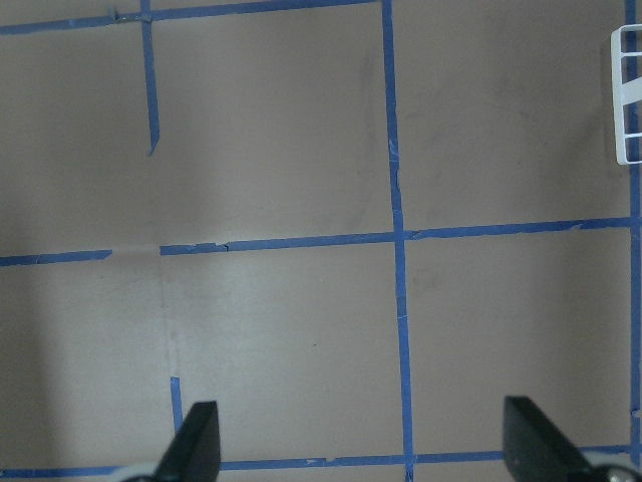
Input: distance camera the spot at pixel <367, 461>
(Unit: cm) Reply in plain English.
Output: The distance between the lens and the spot at pixel <367, 461> is 50 cm.
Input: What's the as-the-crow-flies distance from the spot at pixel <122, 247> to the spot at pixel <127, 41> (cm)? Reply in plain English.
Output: The segment joining the spot at pixel <122, 247> and the spot at pixel <127, 41> has a length of 21 cm.
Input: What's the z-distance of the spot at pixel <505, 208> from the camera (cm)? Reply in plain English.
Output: The camera depth at the spot at pixel <505, 208> is 47 cm.
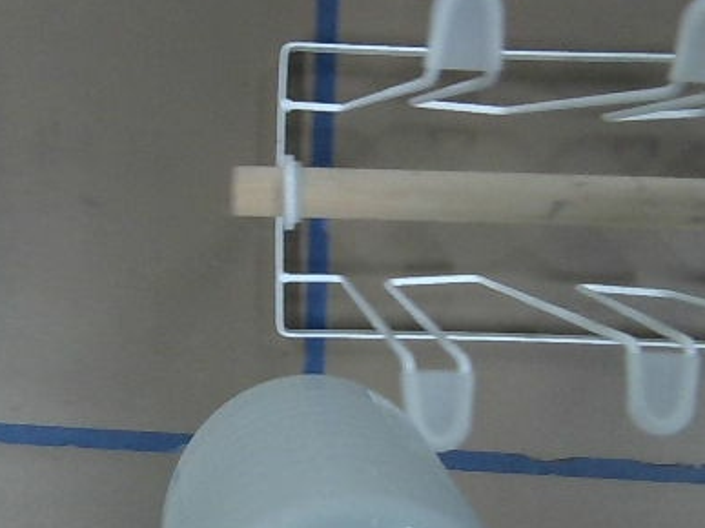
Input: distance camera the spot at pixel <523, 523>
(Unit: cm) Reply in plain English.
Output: The distance between the lens and the spot at pixel <523, 523> is 42 cm.
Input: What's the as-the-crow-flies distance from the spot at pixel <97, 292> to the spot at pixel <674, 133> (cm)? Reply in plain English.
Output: The segment joining the spot at pixel <97, 292> and the spot at pixel <674, 133> has a length of 28 cm.
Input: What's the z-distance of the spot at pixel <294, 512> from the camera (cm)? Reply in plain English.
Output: The camera depth at the spot at pixel <294, 512> is 12 cm.
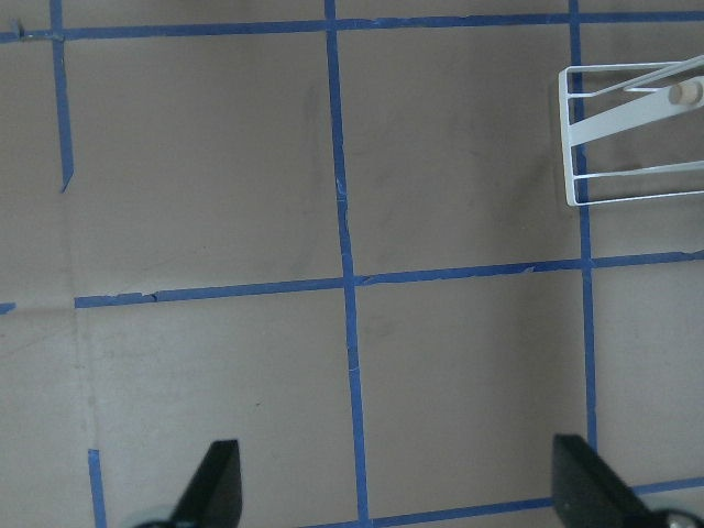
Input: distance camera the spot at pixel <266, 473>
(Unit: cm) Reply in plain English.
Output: The distance between the lens and the spot at pixel <266, 473> is 49 cm.
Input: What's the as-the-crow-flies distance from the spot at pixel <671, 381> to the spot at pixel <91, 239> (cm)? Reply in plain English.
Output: The segment joining the spot at pixel <671, 381> and the spot at pixel <91, 239> has a length of 59 cm.
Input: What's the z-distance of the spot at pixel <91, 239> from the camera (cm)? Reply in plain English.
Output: The camera depth at the spot at pixel <91, 239> is 46 cm.
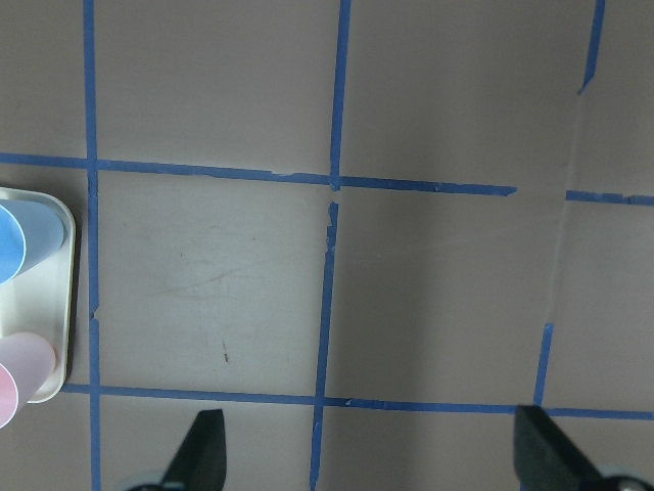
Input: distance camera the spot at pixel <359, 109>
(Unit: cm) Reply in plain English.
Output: The distance between the lens and the spot at pixel <359, 109> is 46 cm.
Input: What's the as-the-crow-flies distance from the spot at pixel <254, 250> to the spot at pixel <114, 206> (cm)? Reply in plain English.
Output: The segment joining the spot at pixel <254, 250> and the spot at pixel <114, 206> has a length of 15 cm.
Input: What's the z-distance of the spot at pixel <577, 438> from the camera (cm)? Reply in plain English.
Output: The camera depth at the spot at pixel <577, 438> is 53 cm.
